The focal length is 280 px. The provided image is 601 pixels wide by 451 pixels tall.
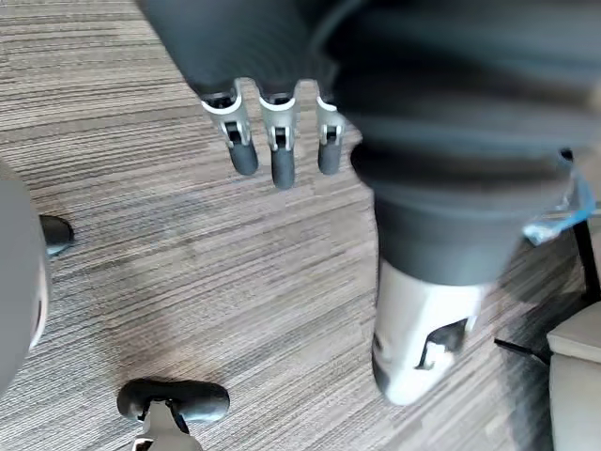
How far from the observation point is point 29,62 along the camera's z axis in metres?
0.461

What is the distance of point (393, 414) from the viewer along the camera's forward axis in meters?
0.740

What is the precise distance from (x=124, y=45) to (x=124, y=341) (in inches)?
21.04

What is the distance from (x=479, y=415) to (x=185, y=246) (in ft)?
3.321

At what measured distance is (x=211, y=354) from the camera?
21.85 inches

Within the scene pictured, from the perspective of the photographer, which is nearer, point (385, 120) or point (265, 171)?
point (385, 120)

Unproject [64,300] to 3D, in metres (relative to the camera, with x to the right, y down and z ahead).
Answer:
(-0.403, 0.110, 0.459)

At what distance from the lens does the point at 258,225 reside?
1.999 ft

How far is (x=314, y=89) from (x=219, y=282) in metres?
0.495

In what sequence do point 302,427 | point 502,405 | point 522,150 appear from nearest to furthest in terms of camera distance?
1. point 522,150
2. point 302,427
3. point 502,405

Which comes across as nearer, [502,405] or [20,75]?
[20,75]

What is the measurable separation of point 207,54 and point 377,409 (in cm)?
83.6

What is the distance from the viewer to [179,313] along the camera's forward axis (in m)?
0.533

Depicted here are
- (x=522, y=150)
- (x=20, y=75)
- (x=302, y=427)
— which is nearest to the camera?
(x=522, y=150)

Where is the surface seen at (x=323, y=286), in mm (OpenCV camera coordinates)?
(30, 126, 670)

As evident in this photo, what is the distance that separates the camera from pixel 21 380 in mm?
430

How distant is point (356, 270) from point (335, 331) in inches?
6.14

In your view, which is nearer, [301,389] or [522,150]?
[522,150]

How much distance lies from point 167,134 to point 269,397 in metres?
0.571

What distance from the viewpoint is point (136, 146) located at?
0.517 metres

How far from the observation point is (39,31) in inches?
18.43

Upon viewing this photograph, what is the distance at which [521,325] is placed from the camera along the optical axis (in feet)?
3.321

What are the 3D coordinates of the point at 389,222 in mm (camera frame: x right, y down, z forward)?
(18, -2, 64)
